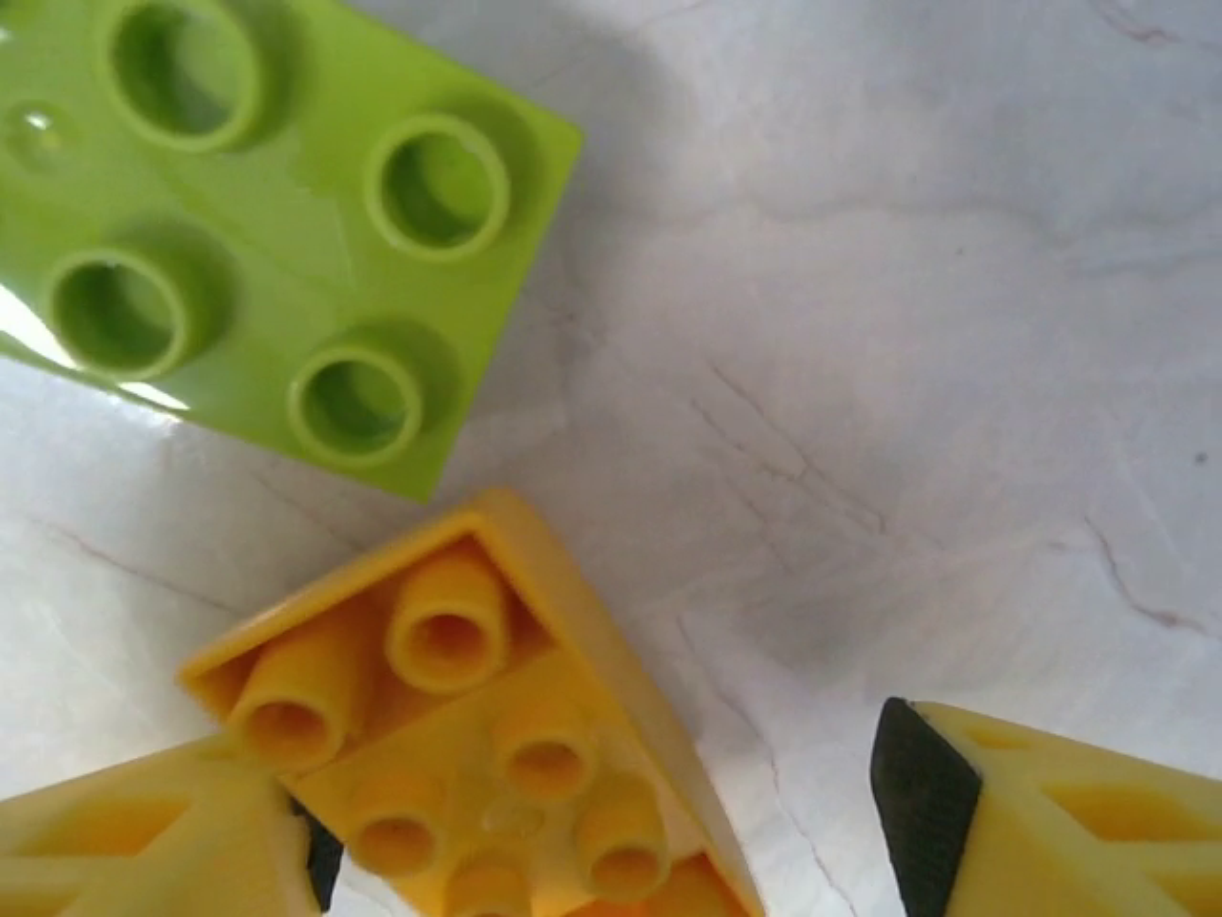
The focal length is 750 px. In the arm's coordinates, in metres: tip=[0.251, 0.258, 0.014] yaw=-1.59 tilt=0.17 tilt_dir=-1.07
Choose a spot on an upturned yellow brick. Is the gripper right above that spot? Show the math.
Upturned yellow brick: pixel (478, 765)
Where the gripper would land: (614, 744)
Gap right in the picture ≈ -0.015 m
Gap up in the picture ≈ 0.014 m, after correcting for the viewing angle (in raw pixels, the point is below the landing spot)
Picture right, in the arm's axes = (cos(yaw), sin(yaw)) = (cos(-1.59), sin(-1.59)) = (-0.019, -1.000)
Picture up, in the arm's axes = (-sin(yaw), cos(yaw)) = (1.000, -0.019)
Move = gap right * picture right + gap up * picture up = -0.015 * (-0.019, -1.000) + 0.014 * (1.000, -0.019) = (0.014, 0.015) m
Goal = tip + move = (0.251, 0.258) + (0.014, 0.015) = (0.265, 0.273) m
Distance to move = sqrt(0.014^2 + 0.015^2) = 0.021 m
Lined up (within 0.02 m)? 0.021 >= 0.02, so no
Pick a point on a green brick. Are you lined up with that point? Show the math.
Green brick: pixel (268, 211)
Where the gripper would land: (614, 744)
Gap right in the picture ≈ -0.025 m
Gap up in the picture ≈ 0.064 m
Picture right, in the arm's axes = (cos(yaw), sin(yaw)) = (cos(-1.59), sin(-1.59)) = (-0.019, -1.000)
Picture up, in the arm's axes = (-sin(yaw), cos(yaw)) = (1.000, -0.019)
Move = gap right * picture right + gap up * picture up = -0.025 * (-0.019, -1.000) + 0.064 * (1.000, -0.019) = (0.064, 0.024) m
Goal = tip + move = (0.251, 0.258) + (0.064, 0.024) = (0.315, 0.282) m
Distance to move = sqrt(0.064^2 + 0.024^2) = 0.068 m
Lined up (within 0.02 m)? 0.068 >= 0.02, so no
